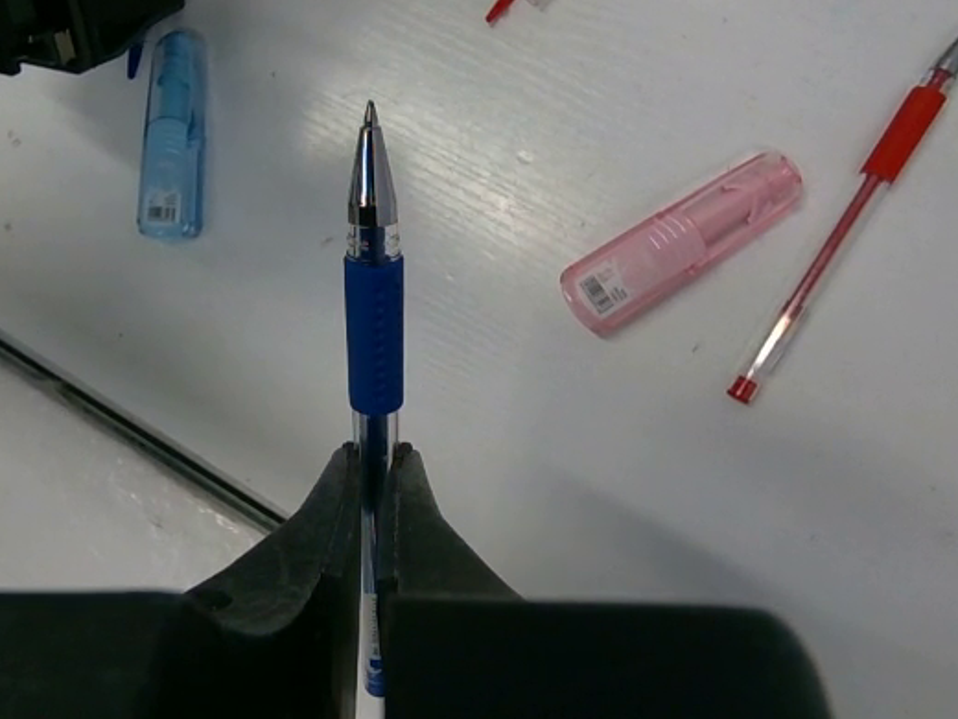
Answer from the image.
<question>Would you say the blue stick at (170, 129) is wider than 0.057 m? Reply YES or NO.</question>
<answer>NO</answer>
<question>how far is it the pink stick at (684, 242) to the red pen at (852, 216)
(Unit: metres) Round it.</question>
<answer>0.05</answer>
<question>The blue stick at (170, 129): how long? (Unit: metres) Round it.</question>
<answer>0.09</answer>
<question>Figure out whether the pink stick at (684, 242) or the blue pen at (373, 305) is nearer the camera.</question>
<answer>blue pen</answer>
